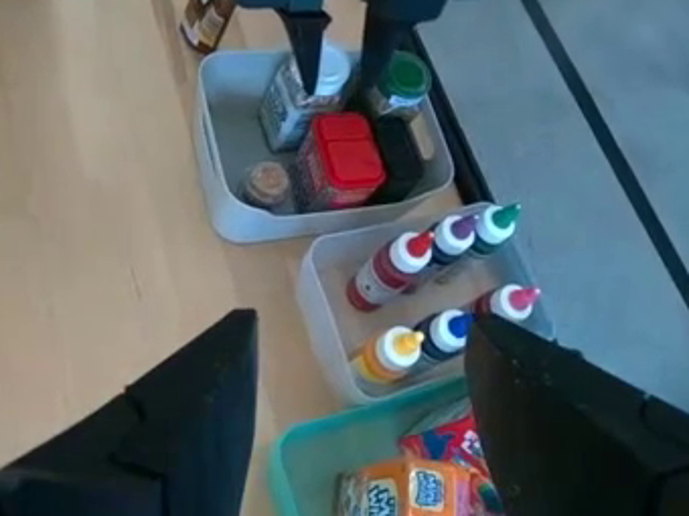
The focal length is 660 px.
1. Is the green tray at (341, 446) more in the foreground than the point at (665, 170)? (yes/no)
yes
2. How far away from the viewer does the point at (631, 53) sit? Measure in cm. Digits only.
222.4
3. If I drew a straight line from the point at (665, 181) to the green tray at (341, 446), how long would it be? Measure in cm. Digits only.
185.9
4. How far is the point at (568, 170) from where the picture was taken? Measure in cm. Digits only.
190.5
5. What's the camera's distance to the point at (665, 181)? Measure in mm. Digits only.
2034
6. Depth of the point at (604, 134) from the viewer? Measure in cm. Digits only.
202.2
